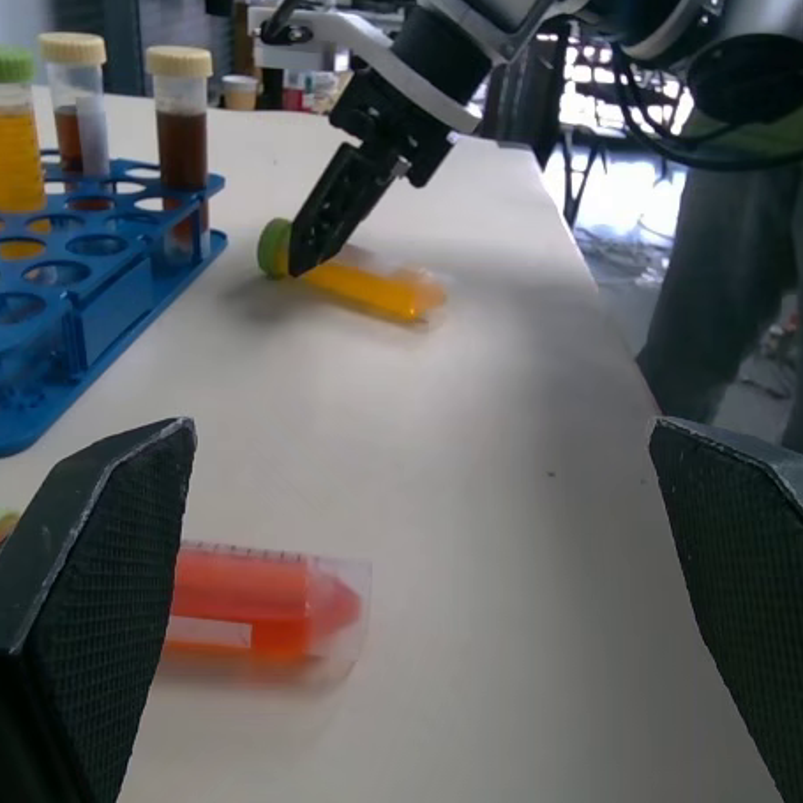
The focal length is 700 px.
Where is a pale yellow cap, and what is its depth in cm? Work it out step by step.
Position in the image: (66, 48)
Endpoints: (41, 48), (105, 48)
Apparent size = 105 - 41 = 64 px
Actual size ≈ 3.3 cm
Distance = focal length · actual size / apparent size = 700 · 3.3 / 64 = 36.1 cm
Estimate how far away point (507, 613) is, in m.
0.215
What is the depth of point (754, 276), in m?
0.914
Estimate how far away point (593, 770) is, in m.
0.174
